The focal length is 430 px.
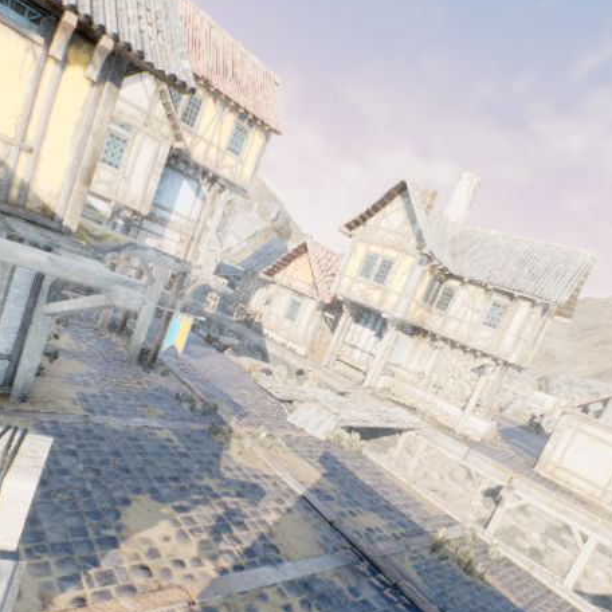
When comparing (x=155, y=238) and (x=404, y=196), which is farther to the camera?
(x=404, y=196)

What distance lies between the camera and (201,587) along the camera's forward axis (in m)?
4.55

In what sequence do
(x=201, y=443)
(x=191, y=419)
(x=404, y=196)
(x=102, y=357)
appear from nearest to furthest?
(x=201, y=443)
(x=191, y=419)
(x=102, y=357)
(x=404, y=196)

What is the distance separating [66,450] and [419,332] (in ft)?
63.9

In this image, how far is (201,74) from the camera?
59.8ft

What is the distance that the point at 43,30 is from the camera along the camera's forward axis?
20.5 ft

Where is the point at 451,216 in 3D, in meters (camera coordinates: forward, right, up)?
(24.22, 7.70, 4.62)

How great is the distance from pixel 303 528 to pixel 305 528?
3cm

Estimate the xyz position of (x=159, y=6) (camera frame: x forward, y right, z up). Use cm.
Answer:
(802, -263, 525)

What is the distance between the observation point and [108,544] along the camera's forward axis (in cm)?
461

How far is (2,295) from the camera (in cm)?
661

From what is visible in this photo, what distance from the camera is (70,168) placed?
6.82m

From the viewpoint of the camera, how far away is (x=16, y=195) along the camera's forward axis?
6.46 meters

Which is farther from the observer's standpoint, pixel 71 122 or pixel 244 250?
pixel 244 250

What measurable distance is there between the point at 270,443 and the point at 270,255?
78.1 feet

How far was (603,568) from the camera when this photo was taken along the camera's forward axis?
1429 cm

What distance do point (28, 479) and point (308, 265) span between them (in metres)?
25.1

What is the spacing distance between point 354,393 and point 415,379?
4228mm

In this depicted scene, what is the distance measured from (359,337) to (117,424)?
1714 centimetres

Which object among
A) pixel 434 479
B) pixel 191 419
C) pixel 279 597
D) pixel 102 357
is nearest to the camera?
pixel 279 597

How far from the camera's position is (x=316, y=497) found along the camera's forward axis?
7.82 m

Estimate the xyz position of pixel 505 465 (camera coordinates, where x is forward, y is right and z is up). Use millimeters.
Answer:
(17753, 8189, -6634)

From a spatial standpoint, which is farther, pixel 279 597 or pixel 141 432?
pixel 141 432
